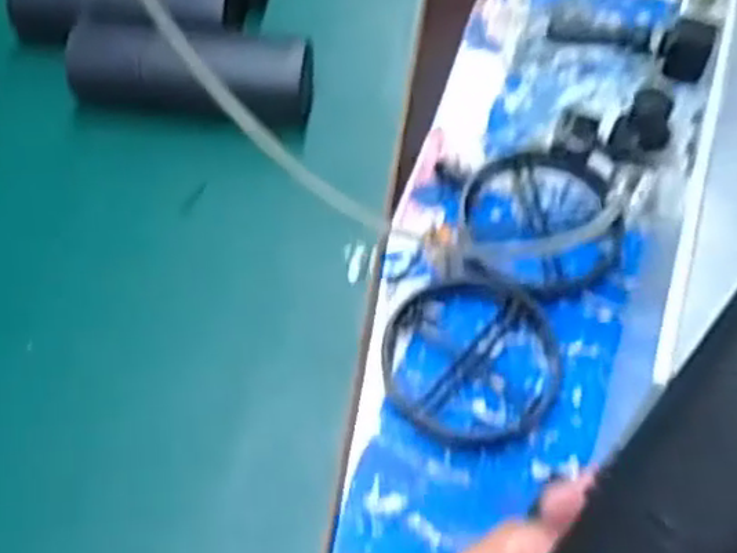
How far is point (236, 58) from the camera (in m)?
0.580
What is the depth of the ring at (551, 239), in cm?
56.2
